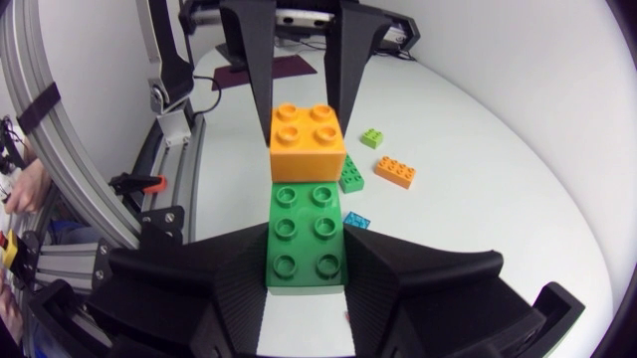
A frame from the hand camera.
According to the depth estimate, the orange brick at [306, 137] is 0.10 m from the camera.
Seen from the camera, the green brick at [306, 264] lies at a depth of 0.09 m.
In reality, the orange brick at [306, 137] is 0.03 m wide.
